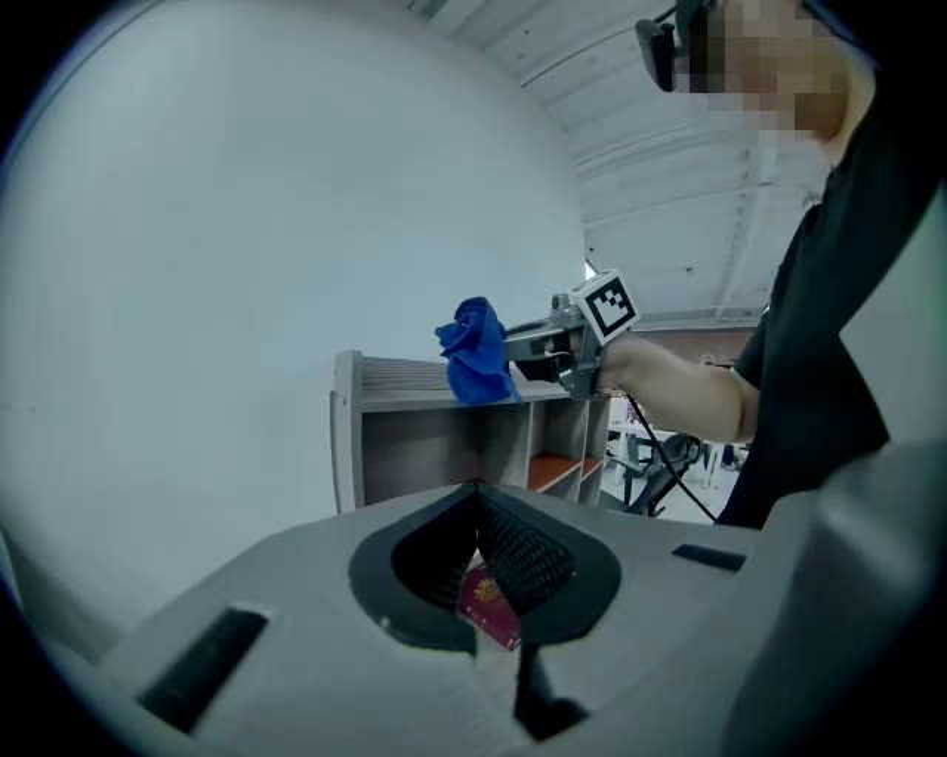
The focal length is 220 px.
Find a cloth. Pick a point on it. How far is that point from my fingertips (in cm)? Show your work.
Where the fingertips would meet: pixel (489, 475), depth ~ 11.0 cm
Cloth: pixel (478, 352), depth ~ 25.1 cm
Ahead = object depth - fingertip depth = 25.1 - 11.0 = 14.1 cm
Right of the fingertips ~ -0.3 cm
Down from the fingertips ~ -7.7 cm
Total distance = sqrt(ahead**2 + right**2 + down**2) = sqrt(14.1**2 + (-0.3)**2 + (-7.7)**2) = 16.1 cm
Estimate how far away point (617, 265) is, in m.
2.523
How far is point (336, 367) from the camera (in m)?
0.283
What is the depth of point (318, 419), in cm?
28.8
